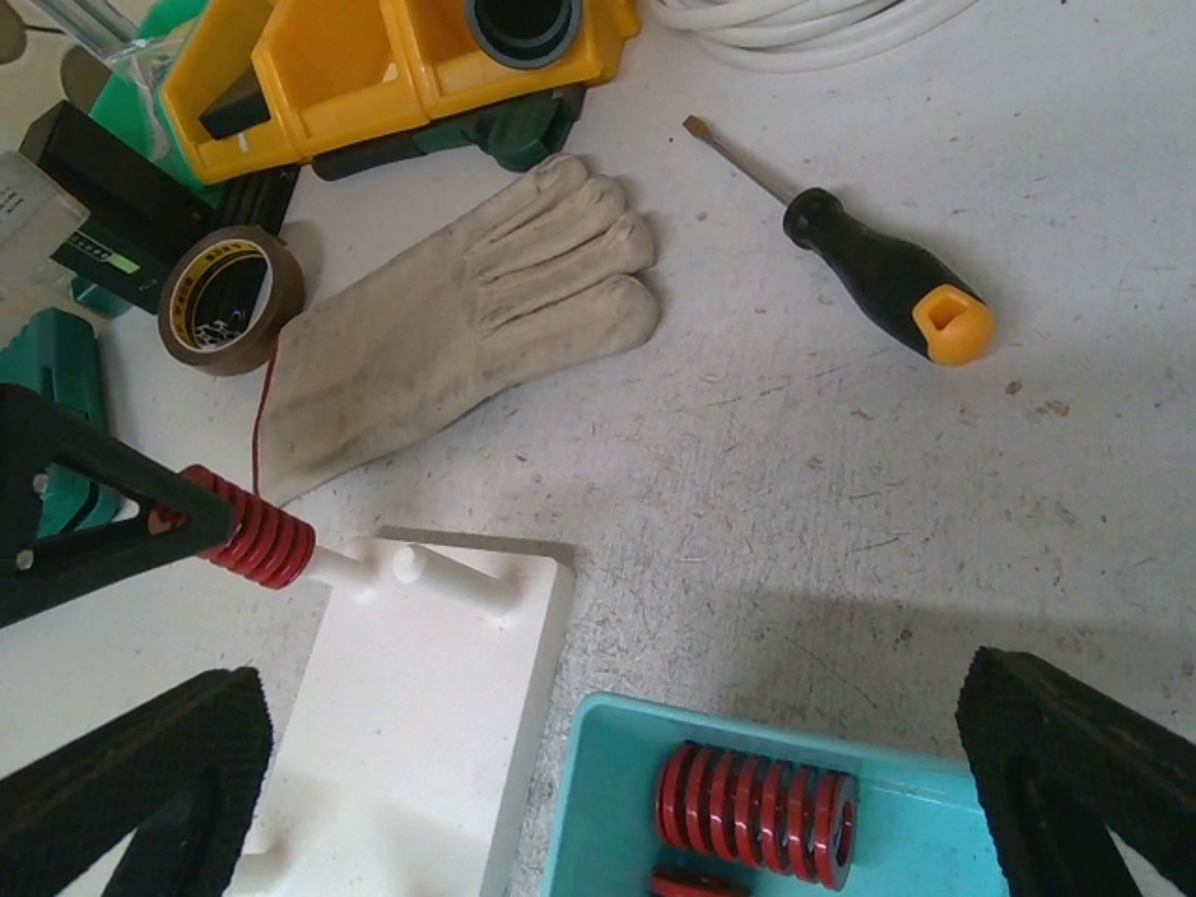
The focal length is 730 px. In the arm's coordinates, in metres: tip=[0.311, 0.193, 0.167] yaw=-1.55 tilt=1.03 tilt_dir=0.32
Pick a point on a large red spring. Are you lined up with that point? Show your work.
Large red spring: at (778, 817)
Where the gripper would land if lowered straight down: (784, 757)
Offset right in the picture ≈ -0.012 m
Offset up in the picture ≈ -0.012 m
Picture right, in the arm's axes = (cos(yaw), sin(yaw)) = (cos(-1.55), sin(-1.55)) = (0.021, -1.000)
Picture up, in the arm's axes = (-sin(yaw), cos(yaw)) = (1.000, 0.021)
Move = offset right × picture right + offset up × picture up = -0.012 × (0.021, -1.000) + (-0.012) × (1.000, 0.021) = (-0.012, 0.012) m
Goal = tip + move = (0.311, 0.193) + (-0.012, 0.012) = (0.299, 0.205) m
Distance to move = √((-0.012)² + 0.012²) = 0.017 m
Lined up (within 0.02 m)? 0.017 < 0.02, so yes
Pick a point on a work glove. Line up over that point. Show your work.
Work glove: at (516, 294)
Where the gripper would land if lowered straight down: (784, 757)
Offset right in the picture ≈ -0.112 m
Offset up in the picture ≈ 0.207 m
Picture right, in the arm's axes = (cos(yaw), sin(yaw)) = (cos(-1.55), sin(-1.55)) = (0.021, -1.000)
Picture up, in the arm's axes = (-sin(yaw), cos(yaw)) = (1.000, 0.021)
Move = offset right × picture right + offset up × picture up = -0.112 × (0.021, -1.000) + 0.207 × (1.000, 0.021) = (0.205, 0.116) m
Goal = tip + move = (0.311, 0.193) + (0.205, 0.116) = (0.516, 0.309) m
Distance to move = √(0.205² + 0.116²) = 0.236 m
Lined up before the move (within 0.02 m)? 0.236 ≥ 0.02, so no
